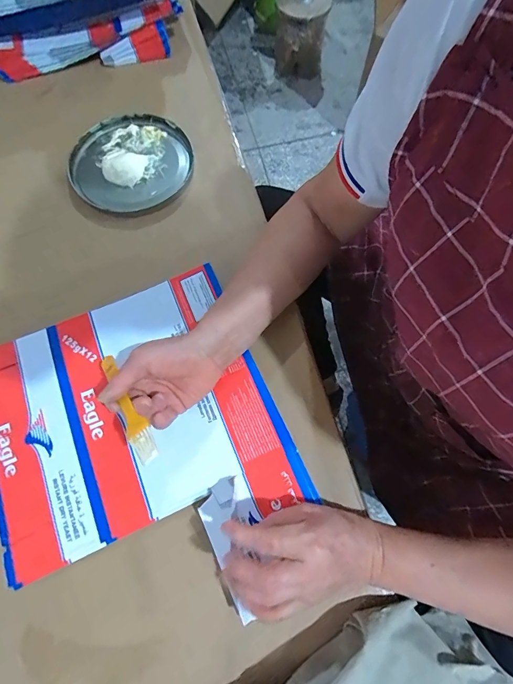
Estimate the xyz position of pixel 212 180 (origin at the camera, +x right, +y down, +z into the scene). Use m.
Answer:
(-0.061, -0.226, 0.502)

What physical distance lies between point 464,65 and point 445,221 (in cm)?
7.7

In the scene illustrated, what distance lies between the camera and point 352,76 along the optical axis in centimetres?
163.9

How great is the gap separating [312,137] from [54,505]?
160.1 cm

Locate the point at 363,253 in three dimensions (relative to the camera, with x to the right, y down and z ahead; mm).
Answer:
(154, -128, 517)

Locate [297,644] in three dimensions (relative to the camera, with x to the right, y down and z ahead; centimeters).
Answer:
(3.7, 27.3, 32.4)

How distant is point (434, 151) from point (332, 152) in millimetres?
1438

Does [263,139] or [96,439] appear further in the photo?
[263,139]

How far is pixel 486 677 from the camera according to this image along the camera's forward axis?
1.023ft

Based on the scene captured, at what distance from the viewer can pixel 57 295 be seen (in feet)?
1.43

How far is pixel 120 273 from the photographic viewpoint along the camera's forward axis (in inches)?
18.33

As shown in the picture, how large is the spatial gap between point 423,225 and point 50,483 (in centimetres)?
40.2

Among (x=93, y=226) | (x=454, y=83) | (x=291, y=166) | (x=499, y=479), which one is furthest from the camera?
(x=291, y=166)

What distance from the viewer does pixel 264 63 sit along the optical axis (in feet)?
5.45

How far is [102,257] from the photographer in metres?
0.46

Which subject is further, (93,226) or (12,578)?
(93,226)

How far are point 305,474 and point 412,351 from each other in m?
0.16

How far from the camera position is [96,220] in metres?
0.46

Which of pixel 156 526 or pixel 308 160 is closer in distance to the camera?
pixel 156 526

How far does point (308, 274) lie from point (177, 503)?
274mm

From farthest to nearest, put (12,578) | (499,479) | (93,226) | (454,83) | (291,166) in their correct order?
(291,166), (93,226), (499,479), (12,578), (454,83)

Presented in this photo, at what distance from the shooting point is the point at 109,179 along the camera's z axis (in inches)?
19.35

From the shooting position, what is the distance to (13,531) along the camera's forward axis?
0.35 m
